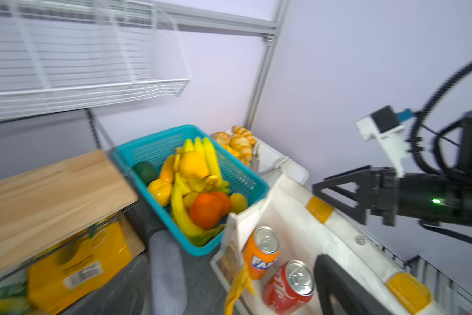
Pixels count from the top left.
> If a plan requires the orange can near <261, 248> to be left of the gripper in the camera view, is that requirement met?
no
> Seen from the camera, is the motion right or left when the hand shifts sideways from where the orange round toy vegetable near <206, 207> is to where the red can near <289, 289> is?
right
> If the arm carries something sideways from the orange round toy vegetable near <206, 207> to the red can near <289, 289>, which direction does it move across the picture, right or left?
right
